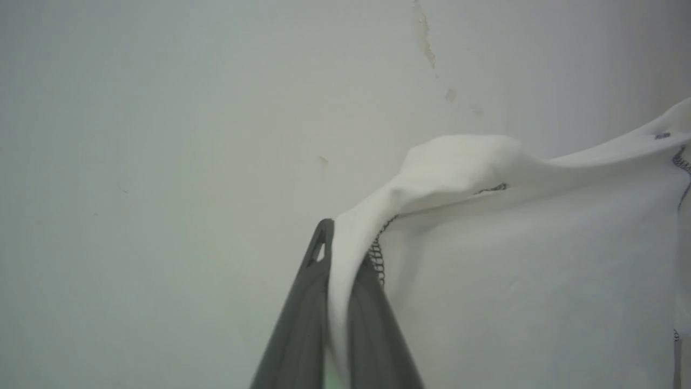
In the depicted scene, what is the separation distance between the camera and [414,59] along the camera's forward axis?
0.43m

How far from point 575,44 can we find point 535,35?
81 mm

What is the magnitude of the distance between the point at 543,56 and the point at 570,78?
0.06m

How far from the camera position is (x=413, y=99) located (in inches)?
17.14

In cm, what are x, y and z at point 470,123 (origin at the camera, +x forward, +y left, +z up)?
(45.1, -21.8, 11.0)

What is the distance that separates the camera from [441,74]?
0.44 m

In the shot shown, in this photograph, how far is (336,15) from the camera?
41.3cm

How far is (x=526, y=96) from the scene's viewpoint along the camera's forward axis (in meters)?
0.46

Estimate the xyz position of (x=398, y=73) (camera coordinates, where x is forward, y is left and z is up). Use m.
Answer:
(0.430, -0.089, 0.187)

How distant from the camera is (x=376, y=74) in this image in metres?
0.42

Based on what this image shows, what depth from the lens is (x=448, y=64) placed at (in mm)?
441

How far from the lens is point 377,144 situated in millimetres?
426

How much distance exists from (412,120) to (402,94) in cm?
4.6

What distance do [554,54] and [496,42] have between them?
0.12 meters

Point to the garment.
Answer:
(513, 270)
